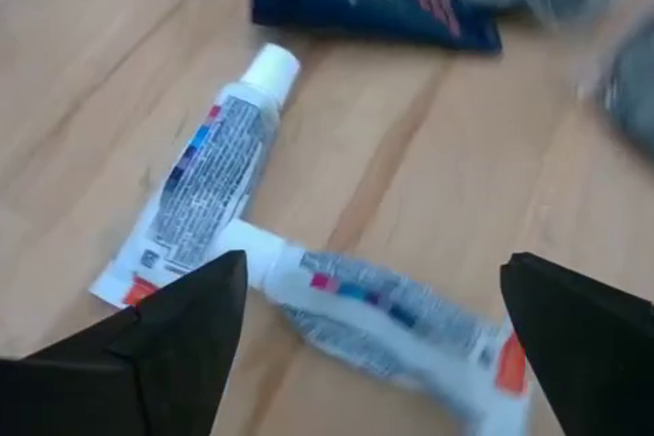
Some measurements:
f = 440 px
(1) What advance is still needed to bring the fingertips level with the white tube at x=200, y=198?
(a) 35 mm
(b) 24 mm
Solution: (a)
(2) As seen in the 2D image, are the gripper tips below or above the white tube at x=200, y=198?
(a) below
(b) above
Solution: (a)
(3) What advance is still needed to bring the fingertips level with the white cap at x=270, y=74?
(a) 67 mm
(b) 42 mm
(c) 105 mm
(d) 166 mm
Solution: (a)
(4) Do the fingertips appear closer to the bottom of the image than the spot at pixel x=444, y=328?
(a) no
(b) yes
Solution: (a)
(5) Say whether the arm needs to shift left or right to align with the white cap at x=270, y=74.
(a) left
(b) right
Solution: (a)
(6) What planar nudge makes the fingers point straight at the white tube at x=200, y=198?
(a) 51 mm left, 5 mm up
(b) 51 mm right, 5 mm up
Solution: (a)
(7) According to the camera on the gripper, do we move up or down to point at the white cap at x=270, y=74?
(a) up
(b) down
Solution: (a)
